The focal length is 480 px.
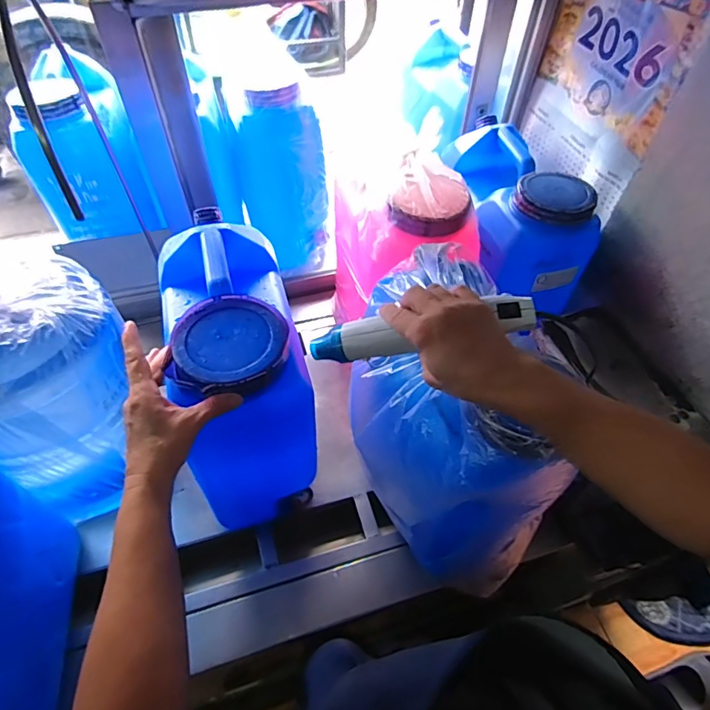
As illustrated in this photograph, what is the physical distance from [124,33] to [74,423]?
0.54 m

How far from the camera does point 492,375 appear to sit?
375mm

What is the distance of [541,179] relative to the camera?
29.36 inches

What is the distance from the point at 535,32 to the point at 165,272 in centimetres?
77.5

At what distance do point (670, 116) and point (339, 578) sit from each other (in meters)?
0.81

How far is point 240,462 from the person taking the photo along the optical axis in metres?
0.64

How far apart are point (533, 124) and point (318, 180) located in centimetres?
45.3

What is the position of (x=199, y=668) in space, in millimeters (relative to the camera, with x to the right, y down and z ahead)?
(-222, 446, 678)

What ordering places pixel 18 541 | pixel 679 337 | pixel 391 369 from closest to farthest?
pixel 391 369, pixel 18 541, pixel 679 337

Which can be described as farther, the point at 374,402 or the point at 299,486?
the point at 299,486

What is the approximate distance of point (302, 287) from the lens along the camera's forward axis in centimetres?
112.2

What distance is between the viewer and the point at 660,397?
0.69 metres

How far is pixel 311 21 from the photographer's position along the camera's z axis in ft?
6.70

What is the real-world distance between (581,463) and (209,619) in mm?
612

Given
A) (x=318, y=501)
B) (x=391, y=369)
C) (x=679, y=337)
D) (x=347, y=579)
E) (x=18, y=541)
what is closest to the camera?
(x=391, y=369)

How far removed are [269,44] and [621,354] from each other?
2030 mm

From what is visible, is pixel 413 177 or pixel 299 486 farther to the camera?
pixel 299 486

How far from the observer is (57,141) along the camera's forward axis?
2.886 feet

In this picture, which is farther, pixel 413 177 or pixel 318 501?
pixel 318 501

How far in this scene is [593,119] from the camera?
0.80 metres

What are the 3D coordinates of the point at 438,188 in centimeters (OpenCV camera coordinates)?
(12.0, -23.9, 68.2)

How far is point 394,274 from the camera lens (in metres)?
0.62

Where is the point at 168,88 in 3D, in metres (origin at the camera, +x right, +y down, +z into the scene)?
(-0.300, -0.429, 0.766)
